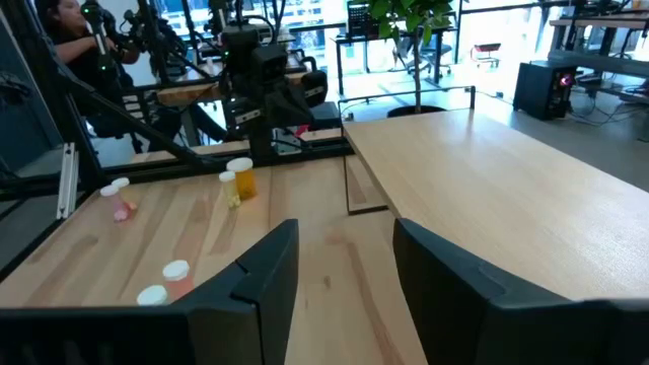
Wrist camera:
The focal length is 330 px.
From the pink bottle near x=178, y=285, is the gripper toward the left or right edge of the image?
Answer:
Right
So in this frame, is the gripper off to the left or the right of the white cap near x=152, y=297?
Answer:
Right
